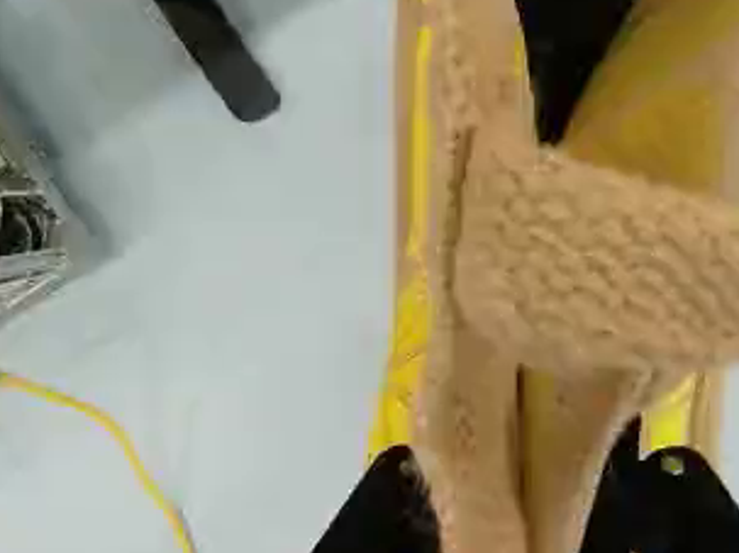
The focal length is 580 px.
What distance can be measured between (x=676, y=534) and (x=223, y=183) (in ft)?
2.969

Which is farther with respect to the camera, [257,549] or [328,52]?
[257,549]

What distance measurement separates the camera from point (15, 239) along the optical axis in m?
0.883

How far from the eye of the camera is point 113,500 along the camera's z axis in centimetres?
108.5

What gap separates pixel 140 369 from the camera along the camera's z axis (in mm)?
1034

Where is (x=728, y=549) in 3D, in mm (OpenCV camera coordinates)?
(64, 50, 98)

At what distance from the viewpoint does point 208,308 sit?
992 millimetres

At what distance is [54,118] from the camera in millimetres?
995

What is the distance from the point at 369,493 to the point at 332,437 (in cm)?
87.9

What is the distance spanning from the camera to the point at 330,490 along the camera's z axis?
99.9cm

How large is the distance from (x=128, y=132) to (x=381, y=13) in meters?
0.411

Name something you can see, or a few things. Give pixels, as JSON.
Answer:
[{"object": "handle", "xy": [710, 276]}]

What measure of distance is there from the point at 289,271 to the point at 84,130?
1.176 feet

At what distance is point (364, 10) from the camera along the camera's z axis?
0.860 meters

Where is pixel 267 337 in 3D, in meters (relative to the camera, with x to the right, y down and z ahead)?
(-0.144, 0.089, 0.979)

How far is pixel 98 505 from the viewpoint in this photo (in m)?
1.092

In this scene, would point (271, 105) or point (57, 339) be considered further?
point (57, 339)

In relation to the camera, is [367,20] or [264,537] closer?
[367,20]
